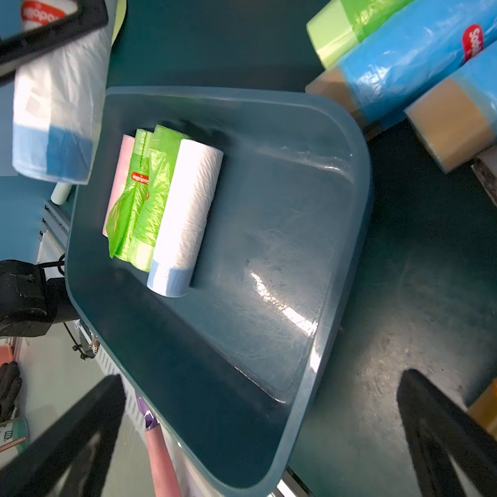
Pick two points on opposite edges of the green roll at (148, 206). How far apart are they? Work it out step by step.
Actual size: about 14.4 cm
Opposite edges: (132, 264), (171, 129)
Size in the image = sqrt((171 - 132)^2 + (264 - 129)^2) = 141 px
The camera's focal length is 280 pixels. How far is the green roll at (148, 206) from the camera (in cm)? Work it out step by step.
Distance from the camera = focal length * actual size / size in the image = 280 * 14.4 / 141 = 28.6 cm
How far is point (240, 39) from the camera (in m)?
0.296
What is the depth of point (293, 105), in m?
0.169
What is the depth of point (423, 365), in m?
0.183
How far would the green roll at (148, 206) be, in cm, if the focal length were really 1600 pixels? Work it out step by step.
Distance from the camera = focal length * actual size / size in the image = 1600 * 14.4 / 141 = 163.4 cm
